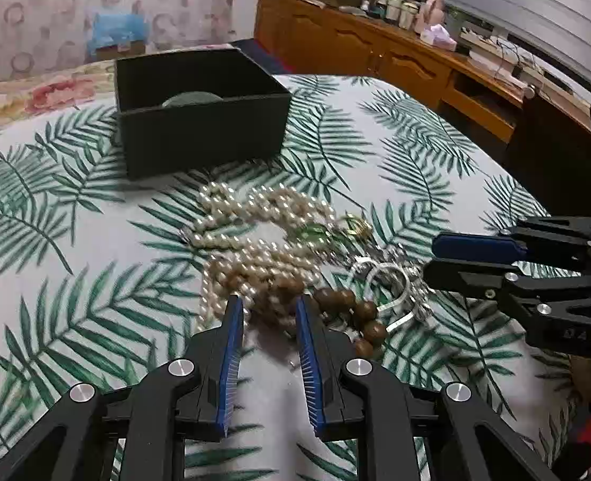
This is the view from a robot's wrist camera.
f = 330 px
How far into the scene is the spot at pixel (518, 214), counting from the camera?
29.8 cm
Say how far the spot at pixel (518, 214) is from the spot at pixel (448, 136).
14.7 cm
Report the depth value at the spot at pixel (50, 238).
16.9 cm
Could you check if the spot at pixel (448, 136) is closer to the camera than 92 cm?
Yes
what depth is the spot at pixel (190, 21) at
170.1 cm
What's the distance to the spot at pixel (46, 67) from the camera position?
134.0 cm
